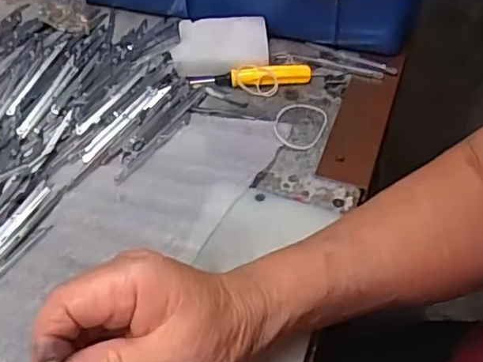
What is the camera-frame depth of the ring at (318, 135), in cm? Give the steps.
Edges: (272, 125), (327, 125)
Real span across the line of sight: about 4.4 cm
Span in the image = 327 - 272 = 55 px
Focal length: about 600 px
Distance = focal length * real span / span in the image = 600 * 4.4 / 55 = 48.0 cm
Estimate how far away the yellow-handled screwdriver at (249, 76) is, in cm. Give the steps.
Edges: (188, 82), (312, 72)
Real span across the line of sight: about 10.9 cm
Span in the image = sqrt((312 - 188)^2 + (82 - 72)^2) = 124 px
Distance = focal length * real span / span in the image = 600 * 10.9 / 124 = 52.7 cm
